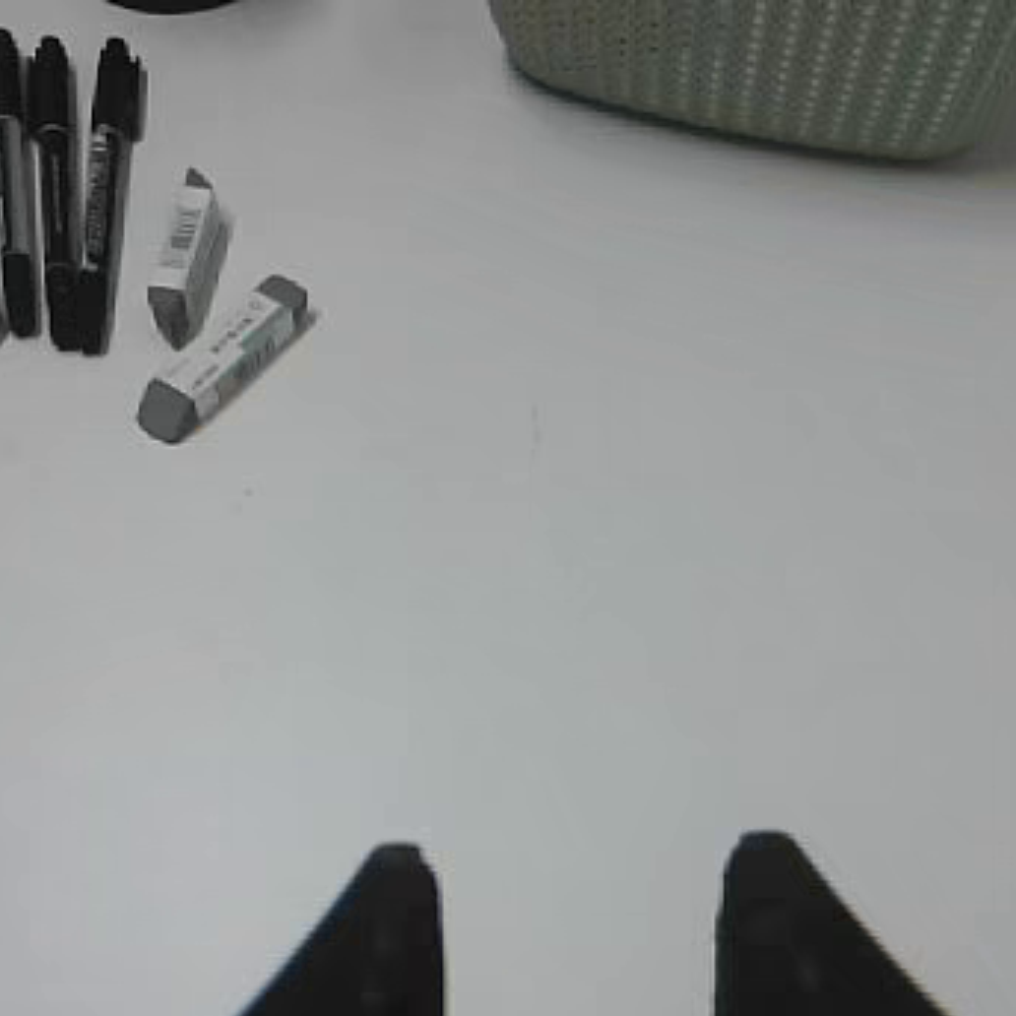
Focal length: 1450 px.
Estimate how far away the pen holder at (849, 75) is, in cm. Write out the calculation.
Physical span ~ 15.5 cm
Opposite edges: (533, 79), (1008, 79)
Apparent span = 1008 - 533 = 475 px
Distance from the camera = focal length * physical span / apparent span = 1450 * 15.5 / 475 = 47.3 cm
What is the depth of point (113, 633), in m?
0.38
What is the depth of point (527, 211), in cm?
46.6
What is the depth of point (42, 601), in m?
0.38
